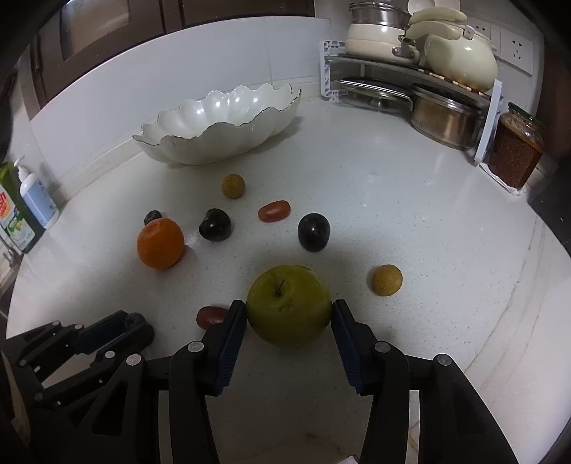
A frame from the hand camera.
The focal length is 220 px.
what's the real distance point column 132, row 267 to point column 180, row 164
I get 19.4 centimetres.

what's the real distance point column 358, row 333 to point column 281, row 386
I get 6.8 centimetres.

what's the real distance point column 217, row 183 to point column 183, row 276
I get 13.1 centimetres.

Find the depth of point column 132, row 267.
The depth is 17.9 centimetres.

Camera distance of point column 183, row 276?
Around 16.9 centimetres.

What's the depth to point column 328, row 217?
20.0 centimetres.

